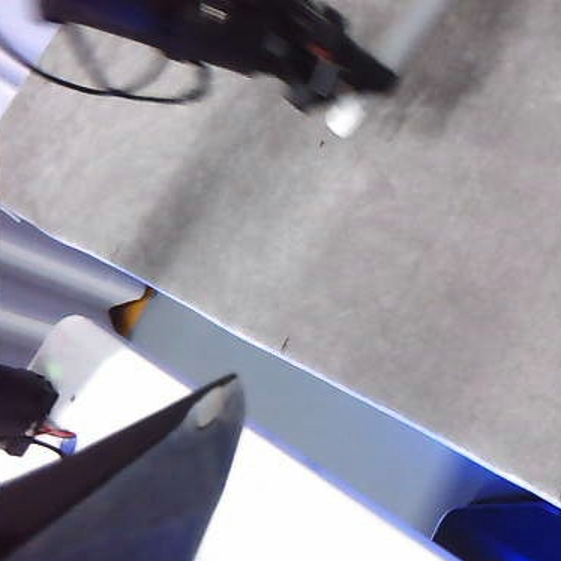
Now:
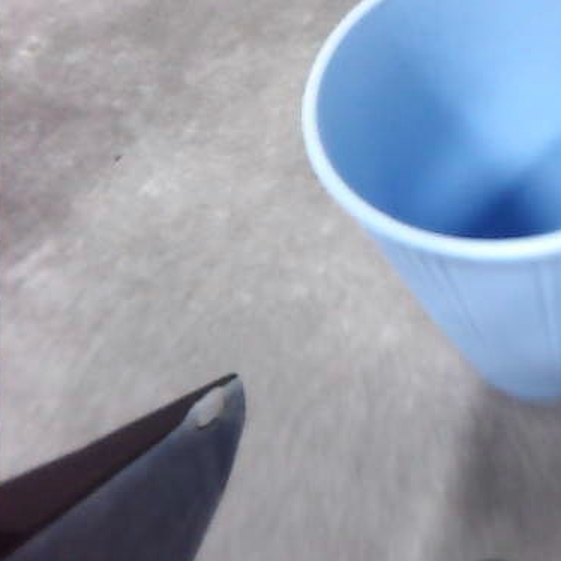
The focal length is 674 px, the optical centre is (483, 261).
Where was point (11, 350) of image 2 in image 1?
[416, 147]
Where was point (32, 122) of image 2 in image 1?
[394, 29]
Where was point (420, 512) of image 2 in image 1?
out of view
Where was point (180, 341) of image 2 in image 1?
[500, 132]
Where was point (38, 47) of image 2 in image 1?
out of view
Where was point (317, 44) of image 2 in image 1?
out of view
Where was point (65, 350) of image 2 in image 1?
[443, 144]
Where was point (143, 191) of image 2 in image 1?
[465, 58]
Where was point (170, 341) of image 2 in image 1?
[495, 132]
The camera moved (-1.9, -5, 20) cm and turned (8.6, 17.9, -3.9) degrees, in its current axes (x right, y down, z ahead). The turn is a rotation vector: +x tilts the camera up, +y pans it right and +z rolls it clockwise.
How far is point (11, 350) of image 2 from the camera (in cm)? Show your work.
Match in image 1: (416, 147)
Lens distortion: small
With the camera's turn undone = (416, 147) rotated by (-8.6, -17.9, 3.9) degrees = (197, 233)
Disparity in x = 197 - 11 = 186 px
Pixels from centre = 197 - 483 = -286 px
Depth = (focal length · move right - pixels from centre · move ahead) / disparity = (674 · (-1.9) - (-286) · 20) / 186 = (-1280.6 - (-5720)) / 186 = 4439.4 / 186 = 23.9 cm
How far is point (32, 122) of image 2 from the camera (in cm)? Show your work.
Match in image 1: (394, 29)
Lens distortion: small
With the camera's turn undone = (394, 29) rotated by (-8.6, -17.9, 3.9) degrees = (186, 109)
Disparity in x = 186 - 32 = 154 px
Pixels from centre = 186 - 483 = -297 px
Depth = (focal length · move right - pixels from centre · move ahead) / disparity = (674 · (-1.9) - (-297) · 20) / 154 = (-1280.6 - (-5940)) / 154 = 4659.4 / 154 = 30.3 cm
